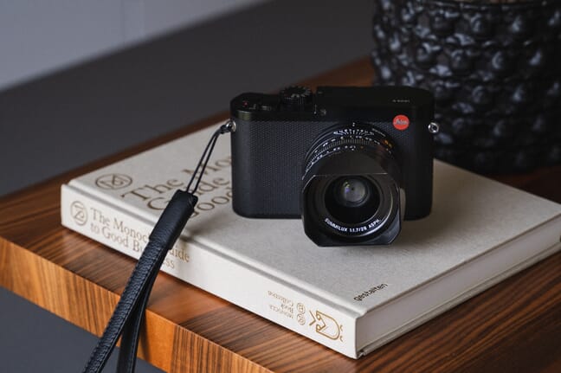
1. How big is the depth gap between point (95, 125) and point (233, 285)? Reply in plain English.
Roughly 16.1 in farther from the camera.
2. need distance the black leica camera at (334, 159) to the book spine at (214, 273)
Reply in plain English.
Around 4.2 in, point to point.
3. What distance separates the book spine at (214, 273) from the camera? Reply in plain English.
Close to 39.3 in.
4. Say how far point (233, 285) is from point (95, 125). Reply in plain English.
It comes to 17.5 in.
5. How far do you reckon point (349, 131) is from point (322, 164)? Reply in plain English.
About 1.3 in.
